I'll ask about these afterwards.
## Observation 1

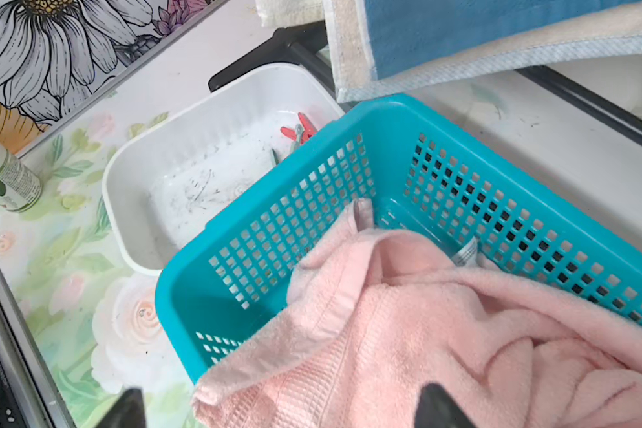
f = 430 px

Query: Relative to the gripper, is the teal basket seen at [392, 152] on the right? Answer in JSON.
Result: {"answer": true}
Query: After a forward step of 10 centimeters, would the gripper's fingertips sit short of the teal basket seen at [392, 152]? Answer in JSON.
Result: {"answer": true}
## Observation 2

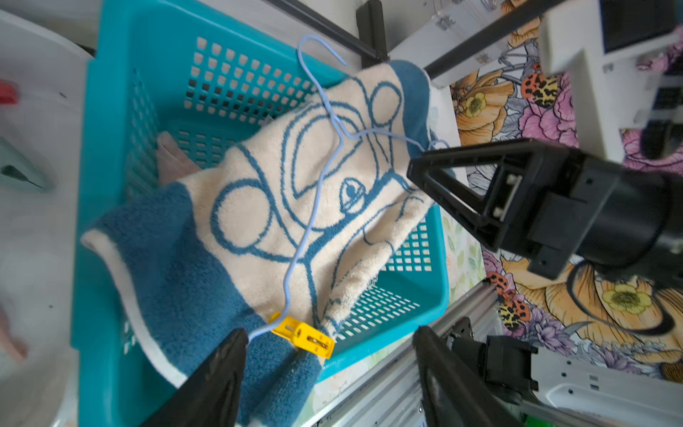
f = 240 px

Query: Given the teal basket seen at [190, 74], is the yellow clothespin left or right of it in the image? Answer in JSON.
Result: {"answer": "right"}
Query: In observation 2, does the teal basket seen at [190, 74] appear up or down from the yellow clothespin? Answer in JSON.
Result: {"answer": "up"}
